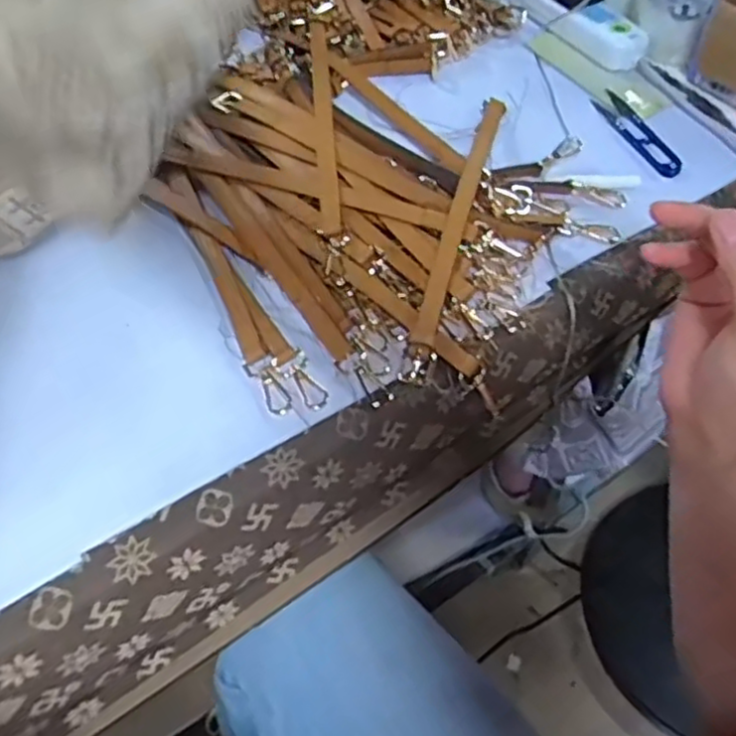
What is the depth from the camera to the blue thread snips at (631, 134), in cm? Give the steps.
Edge pixels: (605, 90), (681, 170)
Physical size across the line of sight ≈ 9.8 cm
Size in the image = sqrt((681 - 605)^2 + (170 - 90)^2) = 110 px
Focal length ≈ 720 px
Distance = focal length * physical size / size in the image = 720 * 9.8 / 110 = 64.1 cm
